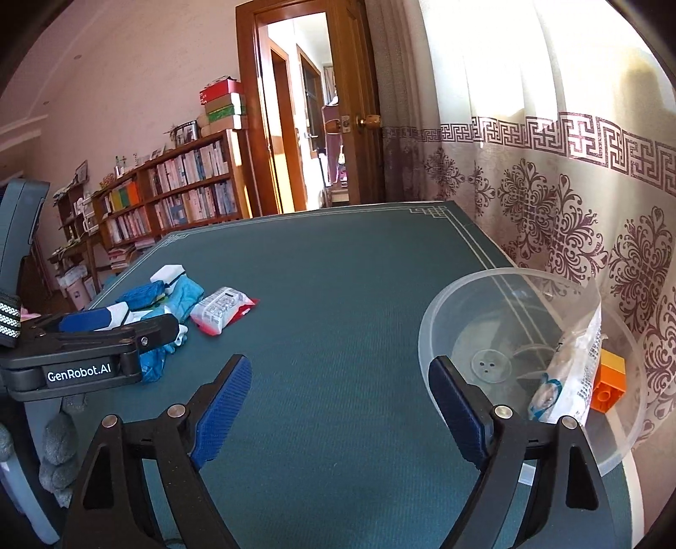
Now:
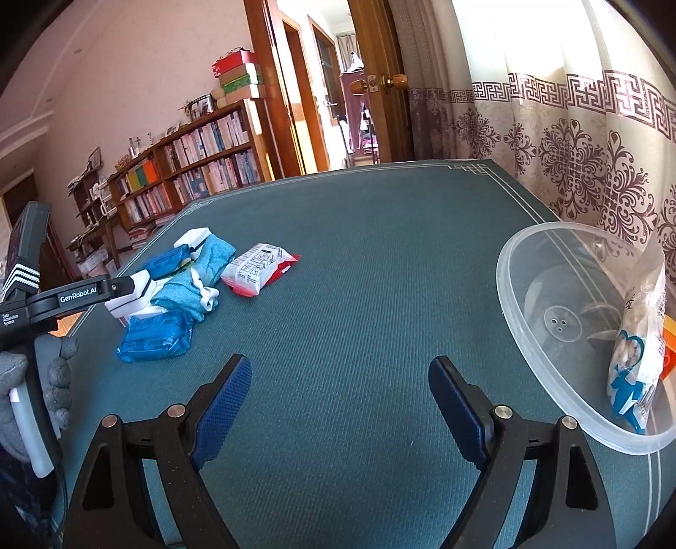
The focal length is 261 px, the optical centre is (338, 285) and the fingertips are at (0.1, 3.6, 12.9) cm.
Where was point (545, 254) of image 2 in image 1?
[484, 299]
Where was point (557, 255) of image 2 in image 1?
[499, 298]
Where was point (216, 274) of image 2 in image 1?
[186, 312]
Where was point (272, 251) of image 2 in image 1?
[234, 295]
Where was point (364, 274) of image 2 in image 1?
[319, 317]
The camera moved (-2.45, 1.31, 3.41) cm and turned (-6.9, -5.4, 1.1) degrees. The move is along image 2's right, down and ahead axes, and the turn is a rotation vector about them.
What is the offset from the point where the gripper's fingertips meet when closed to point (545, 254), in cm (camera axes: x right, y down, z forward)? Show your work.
Match in image 1: (484, 299)
Lens distortion: too large to triangulate
Depth by eye ≈ 18.4 cm
Right of the camera ≈ 19.3 cm
Down from the camera ≈ -2.9 cm
From the fingertips = (right, down, depth) − fingertips = (19.3, -2.9, 18.4) − (0.1, 3.6, 12.9) = (19.2, -6.5, 5.5) cm
Between the fingers? no
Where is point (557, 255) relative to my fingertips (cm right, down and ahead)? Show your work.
Match in image 1: (499, 298)
Lens distortion: too large to triangulate
Depth by eye ≈ 18.5 cm
Right of the camera ≈ 21.3 cm
Down from the camera ≈ -3.0 cm
From the fingertips = (right, down, depth) − fingertips = (21.3, -3.0, 18.5) − (0.1, 3.6, 12.9) = (21.2, -6.6, 5.6) cm
Between the fingers? no
